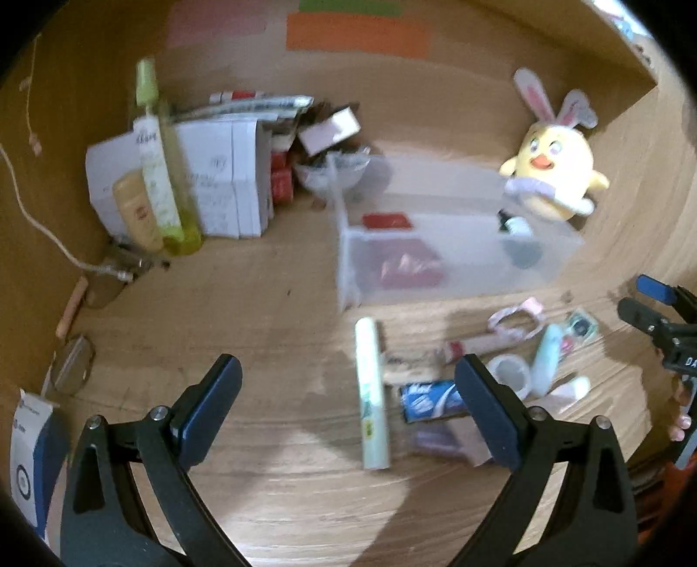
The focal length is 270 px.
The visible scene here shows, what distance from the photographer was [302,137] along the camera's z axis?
0.29 meters

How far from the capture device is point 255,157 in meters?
0.22

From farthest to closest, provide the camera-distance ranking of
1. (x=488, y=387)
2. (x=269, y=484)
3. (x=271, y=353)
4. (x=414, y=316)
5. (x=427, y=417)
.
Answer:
(x=414, y=316) > (x=271, y=353) > (x=427, y=417) > (x=269, y=484) > (x=488, y=387)

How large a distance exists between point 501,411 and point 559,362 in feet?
0.62

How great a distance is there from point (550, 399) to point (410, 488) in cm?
12.4

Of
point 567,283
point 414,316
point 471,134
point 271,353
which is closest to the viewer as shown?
point 271,353

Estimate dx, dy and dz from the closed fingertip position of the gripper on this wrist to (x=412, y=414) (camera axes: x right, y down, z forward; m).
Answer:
(0.041, 0.049, 0.022)

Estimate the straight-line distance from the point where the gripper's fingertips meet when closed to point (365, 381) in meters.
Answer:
0.04

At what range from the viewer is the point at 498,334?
18.9cm

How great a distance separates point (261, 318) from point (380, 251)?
11.0cm

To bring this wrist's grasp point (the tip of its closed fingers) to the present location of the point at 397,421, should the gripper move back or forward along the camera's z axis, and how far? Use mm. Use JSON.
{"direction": "forward", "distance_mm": 25}

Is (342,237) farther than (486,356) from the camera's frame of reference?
No

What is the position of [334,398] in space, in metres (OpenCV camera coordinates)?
(-0.009, 0.078, 0.166)

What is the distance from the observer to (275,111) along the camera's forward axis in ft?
0.73

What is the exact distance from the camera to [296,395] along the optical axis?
6.52 inches

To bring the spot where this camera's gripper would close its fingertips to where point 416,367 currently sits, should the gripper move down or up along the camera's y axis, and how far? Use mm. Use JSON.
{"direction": "down", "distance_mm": 23}

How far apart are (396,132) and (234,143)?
0.27 m

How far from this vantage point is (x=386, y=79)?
0.31 metres

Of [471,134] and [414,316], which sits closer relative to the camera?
[414,316]

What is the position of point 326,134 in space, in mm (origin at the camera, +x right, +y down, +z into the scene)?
(-27, -184, 298)

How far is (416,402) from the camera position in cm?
15.8

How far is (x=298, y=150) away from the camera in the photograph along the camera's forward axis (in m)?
0.31

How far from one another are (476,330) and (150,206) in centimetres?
33.9

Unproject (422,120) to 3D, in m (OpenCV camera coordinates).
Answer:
(0.120, -0.259, 0.363)

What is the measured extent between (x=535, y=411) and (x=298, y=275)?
0.22m

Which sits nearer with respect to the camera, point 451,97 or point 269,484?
point 269,484

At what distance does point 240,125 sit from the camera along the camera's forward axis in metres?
0.20
